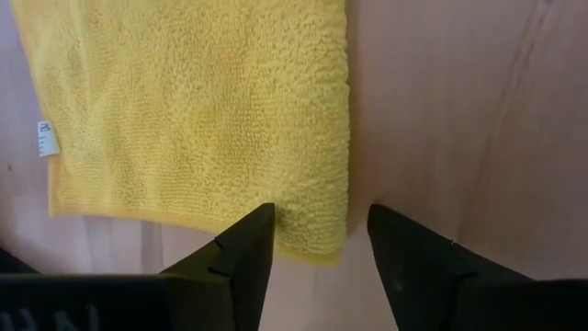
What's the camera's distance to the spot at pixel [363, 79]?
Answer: About 9.8 centimetres
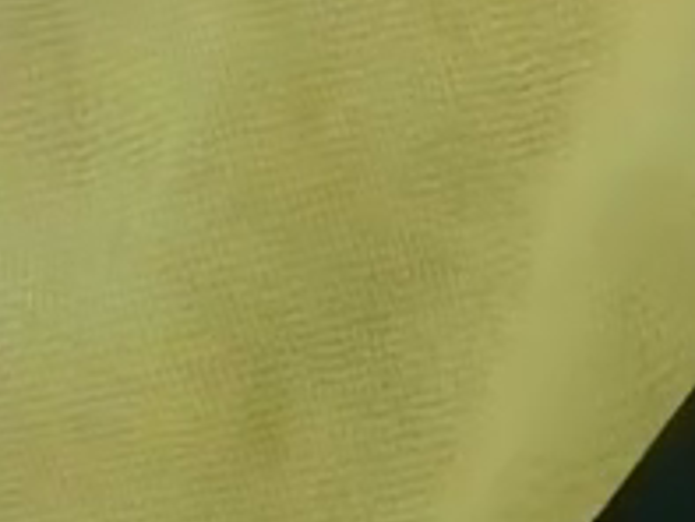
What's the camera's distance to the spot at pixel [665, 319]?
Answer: About 13.6 centimetres
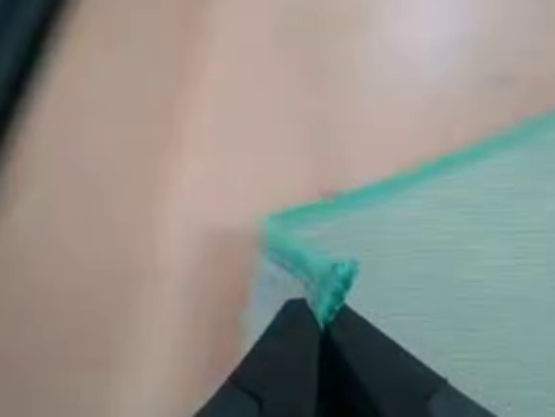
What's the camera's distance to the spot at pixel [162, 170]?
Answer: About 17.9 centimetres
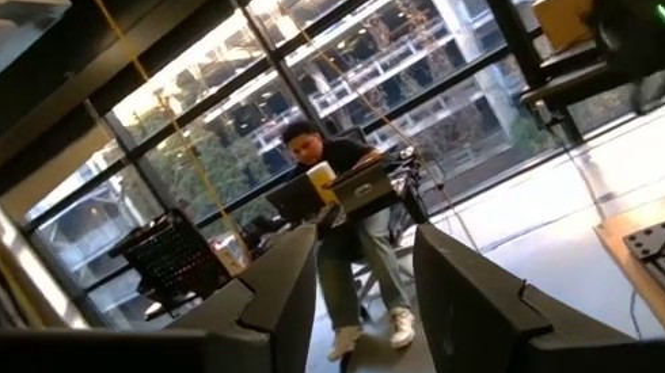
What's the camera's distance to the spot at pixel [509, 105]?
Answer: About 317.8 centimetres
